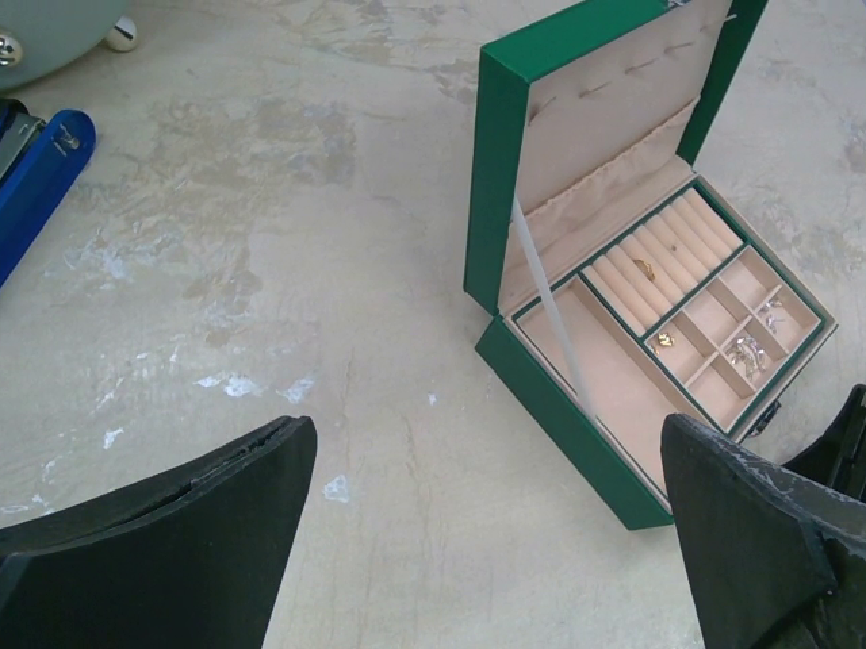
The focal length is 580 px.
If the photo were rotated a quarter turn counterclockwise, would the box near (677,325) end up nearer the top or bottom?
top

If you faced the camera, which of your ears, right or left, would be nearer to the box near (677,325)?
left

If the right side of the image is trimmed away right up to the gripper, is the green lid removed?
yes

